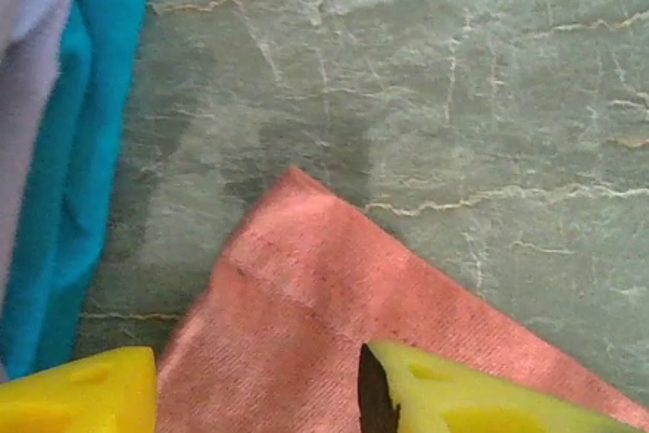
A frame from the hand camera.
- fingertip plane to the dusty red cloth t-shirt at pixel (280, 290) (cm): 2
